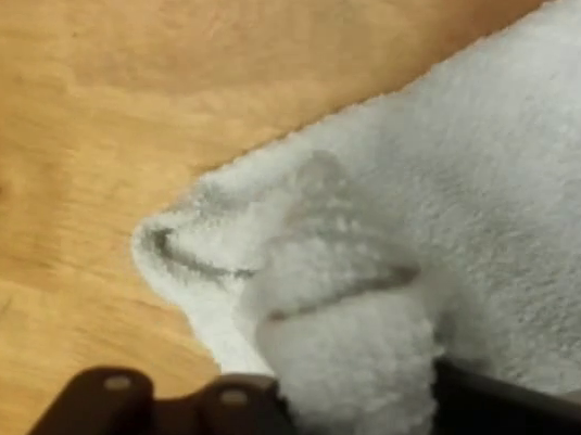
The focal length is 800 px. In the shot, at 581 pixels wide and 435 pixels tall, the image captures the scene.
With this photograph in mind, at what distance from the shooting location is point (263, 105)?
0.25 meters

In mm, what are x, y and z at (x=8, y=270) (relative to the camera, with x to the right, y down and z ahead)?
(-102, 19, 279)

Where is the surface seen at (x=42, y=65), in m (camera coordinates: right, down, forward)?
(-0.081, -0.050, 0.257)

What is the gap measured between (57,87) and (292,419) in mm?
169

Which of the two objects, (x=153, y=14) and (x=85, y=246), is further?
(x=85, y=246)

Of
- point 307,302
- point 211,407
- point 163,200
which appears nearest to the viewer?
point 211,407

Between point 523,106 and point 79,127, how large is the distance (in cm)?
13.8

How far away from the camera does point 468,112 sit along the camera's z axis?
0.694 ft

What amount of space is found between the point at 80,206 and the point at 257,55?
80mm

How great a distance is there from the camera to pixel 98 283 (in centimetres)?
27.3

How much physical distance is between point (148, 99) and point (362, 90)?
68 mm

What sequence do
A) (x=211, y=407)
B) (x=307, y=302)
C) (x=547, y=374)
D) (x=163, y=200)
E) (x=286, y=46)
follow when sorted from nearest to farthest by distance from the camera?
(x=211, y=407), (x=307, y=302), (x=547, y=374), (x=286, y=46), (x=163, y=200)

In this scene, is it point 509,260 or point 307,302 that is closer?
point 307,302

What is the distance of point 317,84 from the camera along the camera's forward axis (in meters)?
0.24

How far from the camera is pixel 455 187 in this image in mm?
216

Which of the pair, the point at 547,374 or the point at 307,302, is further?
the point at 547,374

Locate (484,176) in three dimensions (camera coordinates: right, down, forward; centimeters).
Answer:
(5.0, -1.1, 21.3)

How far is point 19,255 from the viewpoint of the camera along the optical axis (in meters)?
0.28

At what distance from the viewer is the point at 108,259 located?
0.27 meters

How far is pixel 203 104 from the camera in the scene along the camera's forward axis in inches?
9.82

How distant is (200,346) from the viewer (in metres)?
0.27

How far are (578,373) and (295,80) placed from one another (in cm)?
11.3

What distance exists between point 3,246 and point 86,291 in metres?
0.03
